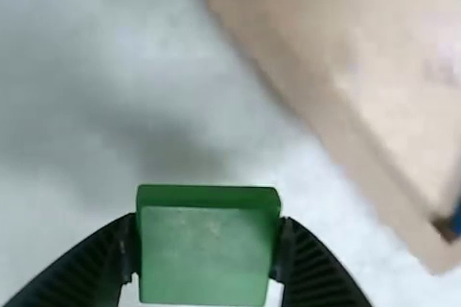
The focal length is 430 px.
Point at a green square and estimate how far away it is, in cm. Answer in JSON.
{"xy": [207, 244], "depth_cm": 11.7}
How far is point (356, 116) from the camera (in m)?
0.119
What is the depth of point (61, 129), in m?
0.127
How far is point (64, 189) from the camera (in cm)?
13.8
